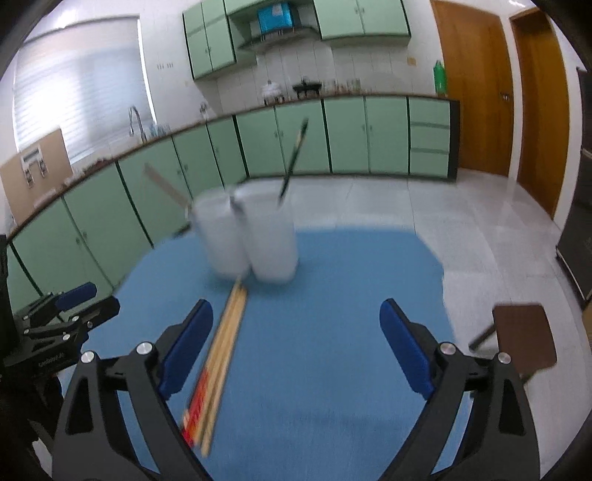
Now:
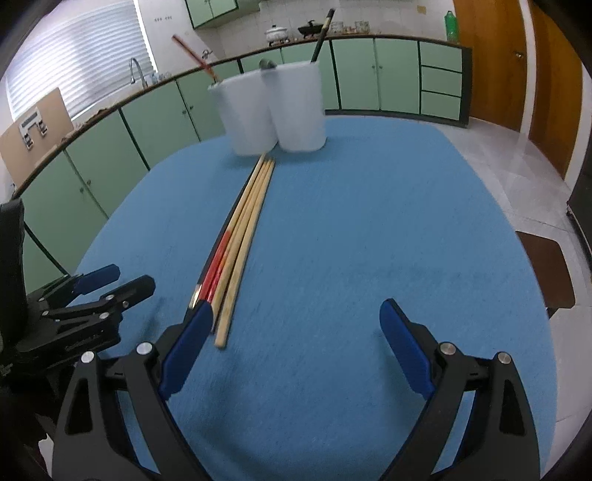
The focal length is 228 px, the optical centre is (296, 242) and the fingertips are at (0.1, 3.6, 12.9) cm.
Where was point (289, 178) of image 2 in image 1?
[261, 315]
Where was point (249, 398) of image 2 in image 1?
out of view
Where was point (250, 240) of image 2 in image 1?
[225, 376]
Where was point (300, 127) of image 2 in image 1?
[271, 259]
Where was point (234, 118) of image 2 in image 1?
[209, 242]
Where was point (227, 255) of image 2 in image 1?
[206, 388]
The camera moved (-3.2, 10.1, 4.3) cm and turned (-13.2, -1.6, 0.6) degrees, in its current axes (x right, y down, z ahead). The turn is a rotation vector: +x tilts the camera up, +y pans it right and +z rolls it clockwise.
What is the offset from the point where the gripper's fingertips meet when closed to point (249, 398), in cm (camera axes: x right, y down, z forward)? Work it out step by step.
Same point in image 1: out of view, so can't triangulate
Estimated depth ≈ 11.0 cm
Right of the camera ≈ -2.8 cm
Down from the camera ≈ 9.3 cm
Offset = (right, down, depth) - fingertips = (-2.8, 9.3, 11.0) - (0.1, 3.6, 12.9) = (-2.9, 5.7, -1.9) cm
Would closing now pinch that exact spot? no
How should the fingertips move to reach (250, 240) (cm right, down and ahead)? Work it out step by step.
Same point in image 1: (225, 376)
Lens distortion: too large to triangulate
Estimated depth ≈ 19.5 cm
Right of the camera = (x - centre x) * depth / focal length = (250 - 296) * 19.5 / 228 = -3.9 cm
Down from the camera = (y - centre y) * depth / focal length = (240 - 242) * 19.5 / 228 = -0.2 cm
Offset = (right, down, depth) - fingertips = (-3.9, -0.2, 19.5) - (0.1, 3.6, 12.9) = (-4.0, -3.8, 6.6) cm
Would closing now pinch that exact spot? no
